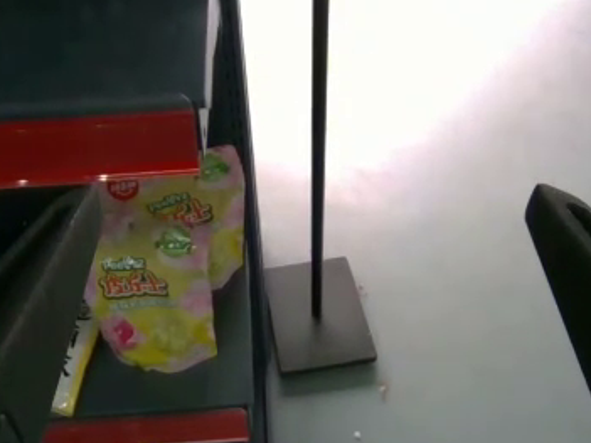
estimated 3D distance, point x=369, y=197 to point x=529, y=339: 0.6 m
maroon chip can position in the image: no maroon chip can in this image
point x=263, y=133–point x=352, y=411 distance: 0.9 m
